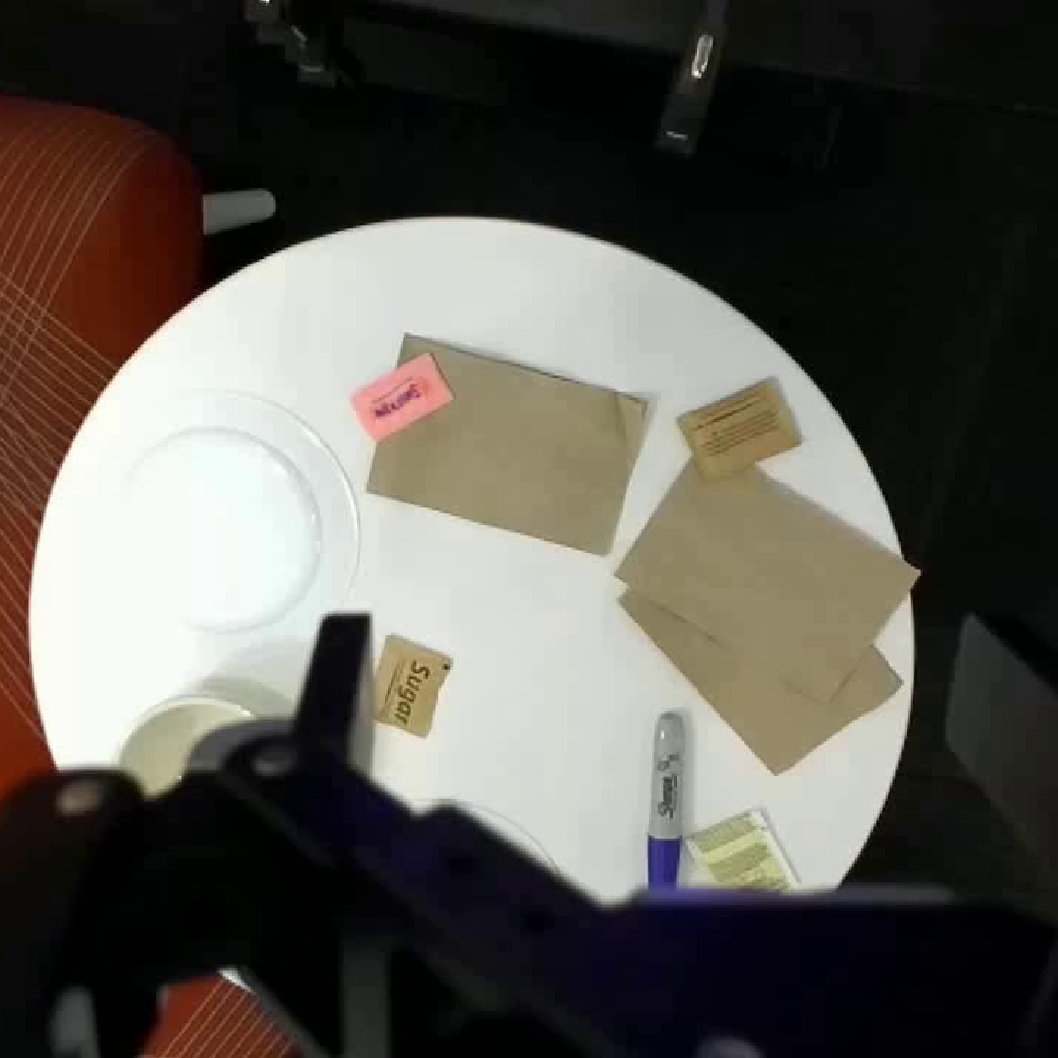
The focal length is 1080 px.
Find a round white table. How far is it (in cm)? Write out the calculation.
Pixel: (525, 634)
Edge pixels: (73, 441), (912, 642)
Apparent span = √((912 - 73)² + (642 - 441)²) = 863 px
Physical span ≈ 57.1 cm
Distance = focal length · physical span / apparent span = 1080 · 57.1 / 863 = 71.5 cm
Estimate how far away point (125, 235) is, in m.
0.964
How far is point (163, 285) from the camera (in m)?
1.000
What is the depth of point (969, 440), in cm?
144.8
